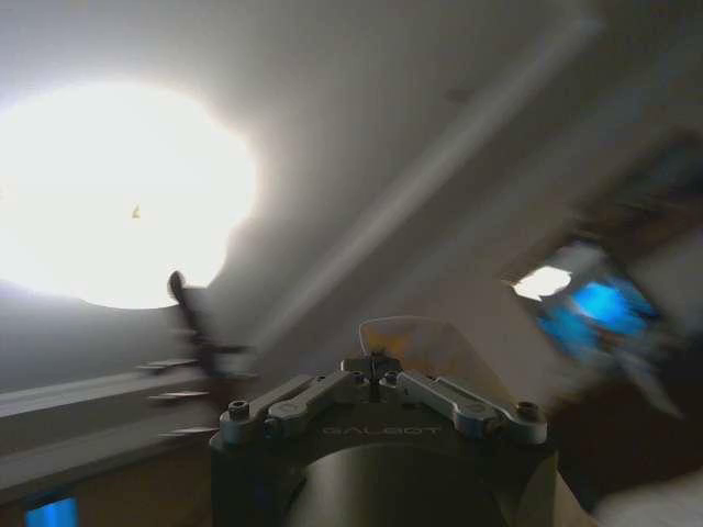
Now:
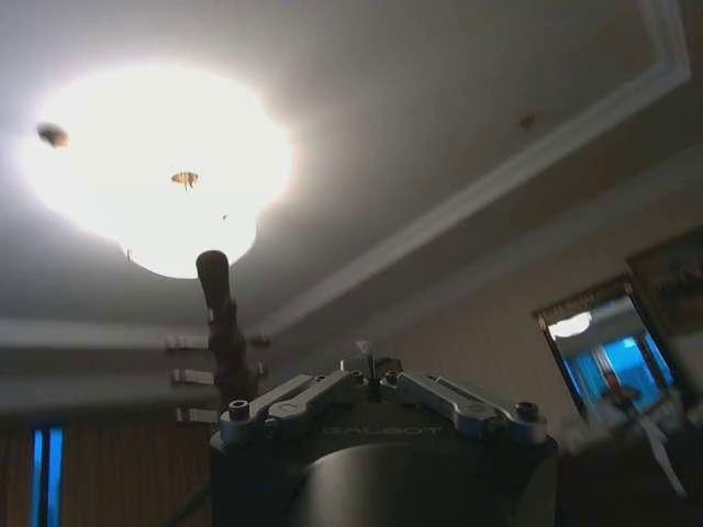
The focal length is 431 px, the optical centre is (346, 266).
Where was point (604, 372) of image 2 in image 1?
[584, 322]
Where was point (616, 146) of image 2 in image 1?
[550, 105]
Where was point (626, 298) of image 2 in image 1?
[590, 246]
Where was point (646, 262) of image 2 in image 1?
[601, 209]
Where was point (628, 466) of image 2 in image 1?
[624, 402]
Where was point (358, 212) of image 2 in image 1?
[320, 214]
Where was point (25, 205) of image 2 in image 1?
out of view
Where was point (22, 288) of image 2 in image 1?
out of view
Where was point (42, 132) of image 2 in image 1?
out of view
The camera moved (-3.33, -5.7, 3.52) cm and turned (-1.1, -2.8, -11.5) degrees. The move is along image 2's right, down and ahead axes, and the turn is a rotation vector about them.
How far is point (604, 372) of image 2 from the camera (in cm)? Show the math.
In image 1: (584, 322)
Lens distortion: small
Corrected for the turn = (584, 322) rotated by (1.1, 2.8, 11.5) degrees = (596, 365)
Shift in x = 596 - 604 = -8 px, too small to triangulate
Depth ≈ 308.0 cm
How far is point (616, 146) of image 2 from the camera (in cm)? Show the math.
In image 1: (550, 105)
Lens distortion: small
Corrected for the turn = (550, 105) rotated by (1.1, 2.8, 11.5) degrees = (608, 139)
Shift in x = 608 - 616 = -8 px, too small to triangulate
Depth ≈ 263.6 cm
